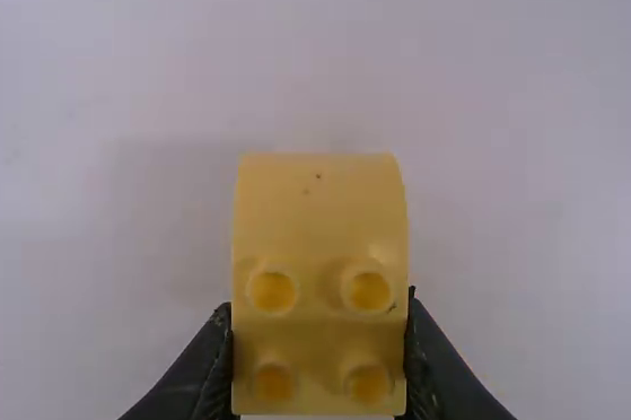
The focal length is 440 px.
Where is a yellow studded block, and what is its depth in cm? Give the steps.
Pixel: (321, 220)
Edge pixels: (233, 284), (406, 284)
Size in the image = 406 - 233 = 173 px
Physical size ≈ 3.2 cm
Depth = focal length × physical size / size in the image = 440 × 3.2 / 173 = 8.1 cm
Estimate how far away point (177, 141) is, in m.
0.130
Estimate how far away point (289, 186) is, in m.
0.087
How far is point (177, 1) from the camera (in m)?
0.130
